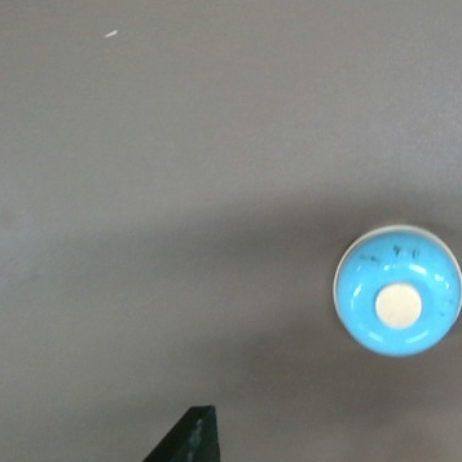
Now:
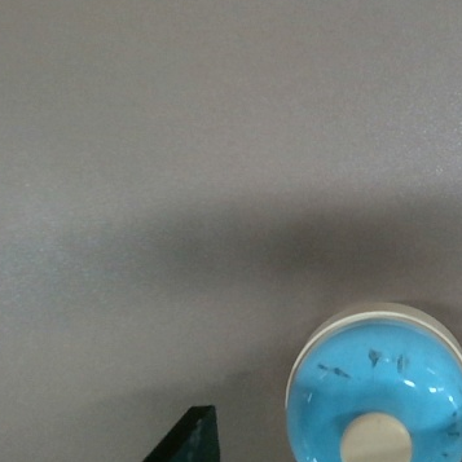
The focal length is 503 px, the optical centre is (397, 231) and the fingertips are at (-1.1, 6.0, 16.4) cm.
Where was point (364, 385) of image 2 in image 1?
[391, 267]
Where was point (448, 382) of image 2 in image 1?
[445, 269]
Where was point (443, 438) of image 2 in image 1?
[441, 302]
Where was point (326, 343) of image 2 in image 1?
[364, 244]
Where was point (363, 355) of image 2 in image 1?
[389, 248]
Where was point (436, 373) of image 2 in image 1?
[437, 262]
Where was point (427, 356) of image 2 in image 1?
[431, 251]
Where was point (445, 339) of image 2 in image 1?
[442, 245]
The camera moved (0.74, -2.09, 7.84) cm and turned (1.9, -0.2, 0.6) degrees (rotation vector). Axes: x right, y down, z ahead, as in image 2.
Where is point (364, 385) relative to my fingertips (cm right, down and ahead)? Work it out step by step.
Match in image 1: (391, 267)
Lens distortion: small
Corrected for the turn = (391, 267) rotated by (-1.9, 0.2, -0.6) degrees = (393, 284)
Shift in y = 284 - 385 = -101 px
Pixels from centre = 284 - 231 = 53 px
Depth = (focal length * move down - pixels from centre * move ahead) / shift = (503 * (-2.09) - 53 * 7.84) / (-101) = (-1051.27 - 415.52) / (-101) = -1466.79 / (-101) = 14.5 cm
Right of the camera = (x - centre x) * depth / focal length = (364 - 397) * 14.5 / 503 = -1.0 cm
Down from the camera = (y - centre y) * depth / focal length = (385 - 231) * 14.5 / 503 = 4.4 cm
Offset = (right, down, depth) - fingertips = (-1.0, 4.4, 14.5) - (-1.1, 6.0, 16.4) = (0.1, -1.6, -1.9) cm
Between the fingers? maybe
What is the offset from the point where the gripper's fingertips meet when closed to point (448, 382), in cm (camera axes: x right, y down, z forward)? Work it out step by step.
Match in image 1: (445, 269)
Lens distortion: small
Corrected for the turn = (445, 269) rotated by (-1.9, 0.2, -0.6) degrees = (447, 285)
Shift in y = 285 - 382 = -97 px
Pixels from centre = 285 - 231 = 54 px
Depth = (focal length * move down - pixels from centre * move ahead) / shift = (503 * (-2.09) - 54 * 7.84) / (-97) = (-1051.27 - 423.36) / (-97) = -1474.63 / (-97) = 15.2 cm
Right of the camera = (x - centre x) * depth / focal length = (448 - 397) * 15.2 / 503 = 1.5 cm
Down from the camera = (y - centre y) * depth / focal length = (382 - 231) * 15.2 / 503 = 4.6 cm
Offset = (right, down, depth) - fingertips = (1.5, 4.6, 15.2) - (-1.1, 6.0, 16.4) = (2.6, -1.4, -1.2) cm
Between the fingers? maybe
